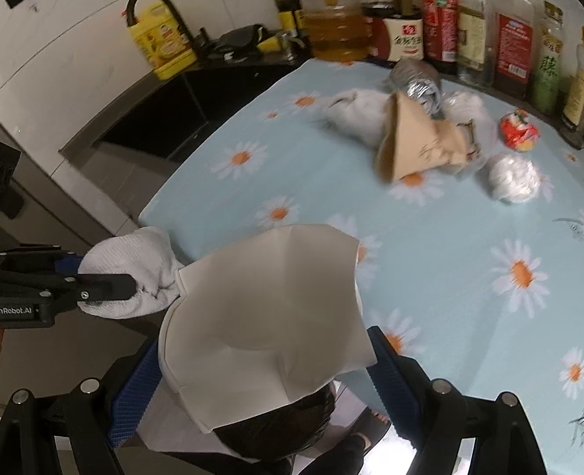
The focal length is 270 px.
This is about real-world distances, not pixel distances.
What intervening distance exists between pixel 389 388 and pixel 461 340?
110 millimetres

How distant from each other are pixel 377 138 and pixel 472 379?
210 millimetres

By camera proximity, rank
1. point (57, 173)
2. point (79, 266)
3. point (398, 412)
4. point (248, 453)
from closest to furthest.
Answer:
point (398, 412) → point (79, 266) → point (248, 453) → point (57, 173)

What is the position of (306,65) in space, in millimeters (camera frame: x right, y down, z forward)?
(34, -312, 422)

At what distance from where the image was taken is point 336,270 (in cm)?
9.5

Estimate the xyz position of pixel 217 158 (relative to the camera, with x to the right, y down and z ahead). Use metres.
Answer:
(-0.088, -0.096, 0.310)

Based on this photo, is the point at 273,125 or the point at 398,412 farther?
the point at 273,125

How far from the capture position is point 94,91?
19.68 inches

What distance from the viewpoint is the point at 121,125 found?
544 millimetres

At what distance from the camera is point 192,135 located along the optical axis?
2.387 feet

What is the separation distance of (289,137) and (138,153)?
26.3cm

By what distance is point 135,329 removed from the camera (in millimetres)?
952

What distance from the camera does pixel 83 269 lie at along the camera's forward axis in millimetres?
156

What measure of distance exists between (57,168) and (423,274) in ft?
2.65

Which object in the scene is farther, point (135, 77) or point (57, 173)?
point (135, 77)

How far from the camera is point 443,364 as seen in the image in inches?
5.68

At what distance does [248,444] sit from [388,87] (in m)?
0.67

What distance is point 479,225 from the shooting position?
192 millimetres

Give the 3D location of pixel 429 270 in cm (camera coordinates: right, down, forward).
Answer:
(10.3, 2.2, 18.2)

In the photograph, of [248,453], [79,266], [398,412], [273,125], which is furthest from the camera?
[248,453]

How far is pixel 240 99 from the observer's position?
0.60 m

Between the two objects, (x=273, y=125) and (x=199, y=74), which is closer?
(x=273, y=125)
